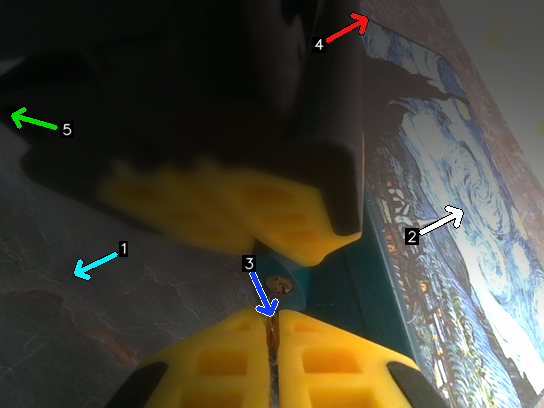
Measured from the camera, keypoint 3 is 9 cm away.
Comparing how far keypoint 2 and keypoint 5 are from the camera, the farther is keypoint 2.
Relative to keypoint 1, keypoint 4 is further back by 3 cm.
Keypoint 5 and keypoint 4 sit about 16 cm from each other.
